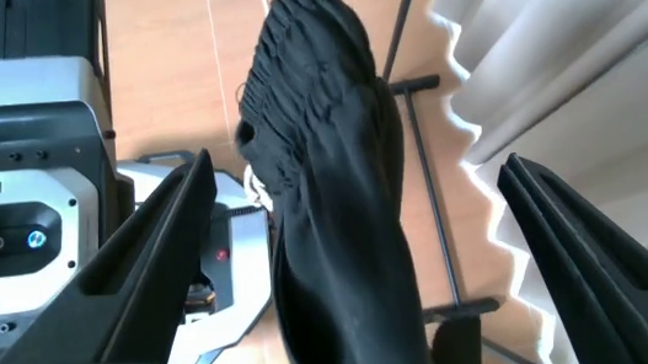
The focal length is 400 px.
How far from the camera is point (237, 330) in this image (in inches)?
39.44

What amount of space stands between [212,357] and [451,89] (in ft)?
3.628

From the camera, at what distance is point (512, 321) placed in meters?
1.218

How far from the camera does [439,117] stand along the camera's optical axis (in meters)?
1.336

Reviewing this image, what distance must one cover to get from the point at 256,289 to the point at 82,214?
67.2cm

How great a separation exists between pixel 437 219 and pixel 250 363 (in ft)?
2.478

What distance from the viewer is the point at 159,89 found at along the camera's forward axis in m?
1.371

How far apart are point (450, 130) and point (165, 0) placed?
1.107 metres

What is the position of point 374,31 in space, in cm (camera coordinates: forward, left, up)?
(142.2, -18.0, 53.7)

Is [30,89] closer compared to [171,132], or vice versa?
[30,89]

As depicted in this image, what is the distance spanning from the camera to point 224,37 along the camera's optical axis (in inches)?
55.73

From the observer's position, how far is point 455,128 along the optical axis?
4.355 feet

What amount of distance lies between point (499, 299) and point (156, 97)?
130.9 centimetres

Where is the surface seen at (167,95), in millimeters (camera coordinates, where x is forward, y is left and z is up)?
(1371, 538, 298)

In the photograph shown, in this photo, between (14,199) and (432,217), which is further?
(432,217)

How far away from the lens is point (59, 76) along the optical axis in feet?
1.346

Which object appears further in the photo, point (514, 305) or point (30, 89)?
point (514, 305)

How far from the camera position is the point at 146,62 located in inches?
54.39

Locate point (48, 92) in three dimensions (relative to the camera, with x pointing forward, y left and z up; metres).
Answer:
(0.406, 0.283, 0.091)

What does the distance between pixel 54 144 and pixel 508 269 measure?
1234mm

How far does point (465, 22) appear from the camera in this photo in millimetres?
1057
